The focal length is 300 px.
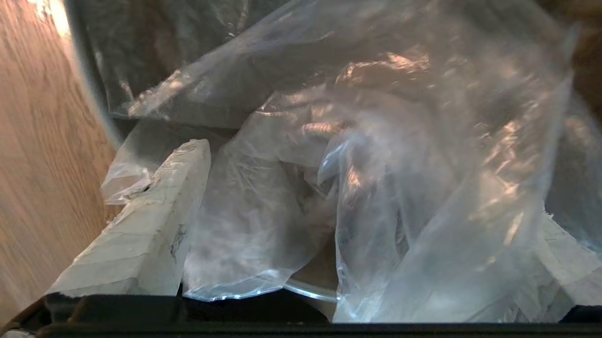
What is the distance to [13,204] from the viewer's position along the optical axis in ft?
2.163

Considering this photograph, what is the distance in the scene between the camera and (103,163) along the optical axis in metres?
0.550

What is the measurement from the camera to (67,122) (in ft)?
1.711

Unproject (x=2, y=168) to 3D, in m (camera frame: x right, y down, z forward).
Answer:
(-0.612, -0.001, 0.610)

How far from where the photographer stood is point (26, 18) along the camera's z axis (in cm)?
45.1

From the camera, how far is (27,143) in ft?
1.847

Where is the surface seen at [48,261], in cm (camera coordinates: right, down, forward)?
(-63.7, 23.2, 74.9)

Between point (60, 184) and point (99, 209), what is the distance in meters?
0.090

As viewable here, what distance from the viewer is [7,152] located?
1.922ft

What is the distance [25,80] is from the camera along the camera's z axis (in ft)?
1.641

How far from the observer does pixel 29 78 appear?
497 millimetres

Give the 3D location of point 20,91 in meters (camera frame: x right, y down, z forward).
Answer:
(-0.482, -0.133, 0.512)

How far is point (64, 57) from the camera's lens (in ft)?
1.531
